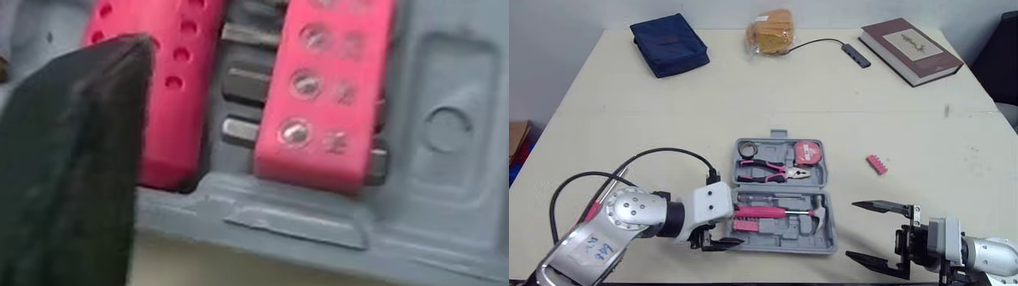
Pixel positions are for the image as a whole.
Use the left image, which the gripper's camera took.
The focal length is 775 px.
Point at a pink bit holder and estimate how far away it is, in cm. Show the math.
Location: (327, 32)
Endpoints: (282, 31), (388, 52)
Size in the image = sqrt((388 - 282)**2 + (52 - 31)**2) = 108 px
Actual size ~ 1.7 cm
Depth = focal length * actual size / size in the image = 775 * 1.7 / 108 = 12.2 cm
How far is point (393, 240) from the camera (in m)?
0.120
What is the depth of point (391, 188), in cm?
13.1
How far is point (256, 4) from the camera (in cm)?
13.2
